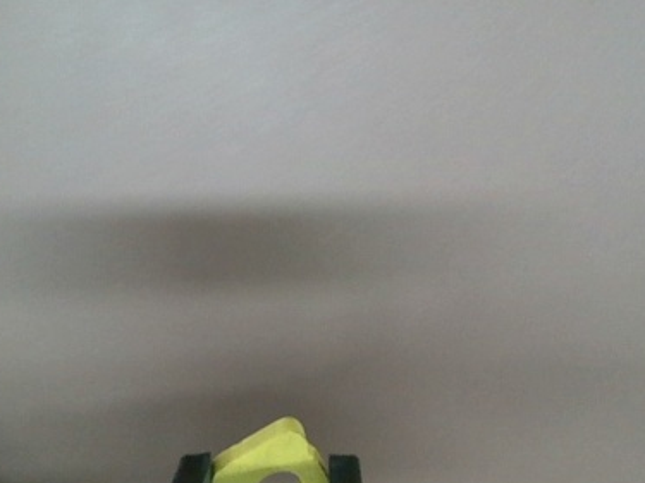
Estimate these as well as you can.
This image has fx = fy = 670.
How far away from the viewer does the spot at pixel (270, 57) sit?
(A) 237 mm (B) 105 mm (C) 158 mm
(A)
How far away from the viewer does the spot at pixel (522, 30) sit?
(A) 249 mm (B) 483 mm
(A)
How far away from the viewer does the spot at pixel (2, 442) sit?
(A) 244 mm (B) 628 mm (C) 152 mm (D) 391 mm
(A)
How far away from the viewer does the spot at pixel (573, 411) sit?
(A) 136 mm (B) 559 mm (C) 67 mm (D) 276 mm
(D)
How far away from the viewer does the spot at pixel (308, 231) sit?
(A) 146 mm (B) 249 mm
(B)
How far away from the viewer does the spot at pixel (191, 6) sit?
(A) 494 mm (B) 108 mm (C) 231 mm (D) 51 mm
(C)
